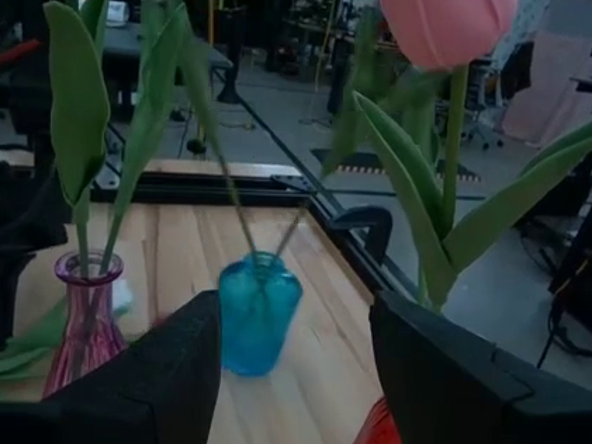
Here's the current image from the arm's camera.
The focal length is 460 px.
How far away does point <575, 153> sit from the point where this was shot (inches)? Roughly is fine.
5 in
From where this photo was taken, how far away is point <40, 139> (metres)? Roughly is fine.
0.55 m
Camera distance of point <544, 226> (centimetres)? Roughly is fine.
279 cm
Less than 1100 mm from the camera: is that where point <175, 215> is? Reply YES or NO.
YES
